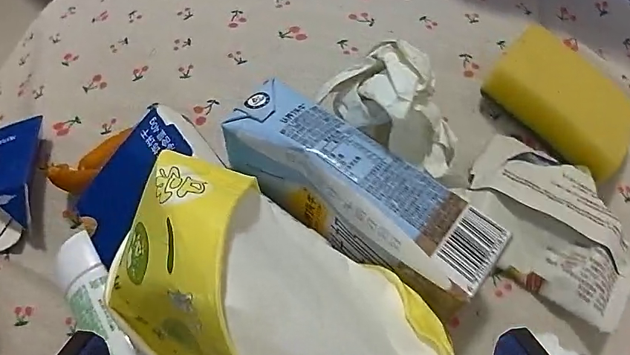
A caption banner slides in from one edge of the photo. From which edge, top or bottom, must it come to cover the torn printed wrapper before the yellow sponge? Bottom
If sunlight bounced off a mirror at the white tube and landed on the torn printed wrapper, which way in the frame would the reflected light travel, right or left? Right
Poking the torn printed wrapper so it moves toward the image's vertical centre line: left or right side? Right
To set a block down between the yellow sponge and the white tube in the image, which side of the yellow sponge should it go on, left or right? Left
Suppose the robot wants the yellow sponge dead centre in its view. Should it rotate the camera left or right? Right
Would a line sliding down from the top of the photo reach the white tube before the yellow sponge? No
